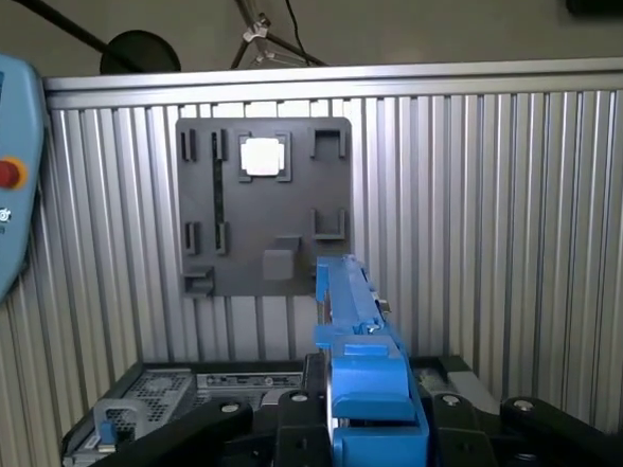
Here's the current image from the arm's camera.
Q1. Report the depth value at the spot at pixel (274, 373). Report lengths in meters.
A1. 0.520 meters

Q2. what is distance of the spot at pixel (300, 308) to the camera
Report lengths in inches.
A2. 20.8 inches

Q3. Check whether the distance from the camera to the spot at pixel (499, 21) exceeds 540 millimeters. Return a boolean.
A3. true

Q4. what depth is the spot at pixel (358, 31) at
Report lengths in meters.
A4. 1.253 meters

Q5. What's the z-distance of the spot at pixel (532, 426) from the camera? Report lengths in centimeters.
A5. 10.9 centimeters

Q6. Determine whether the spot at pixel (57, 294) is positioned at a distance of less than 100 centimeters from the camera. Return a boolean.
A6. true

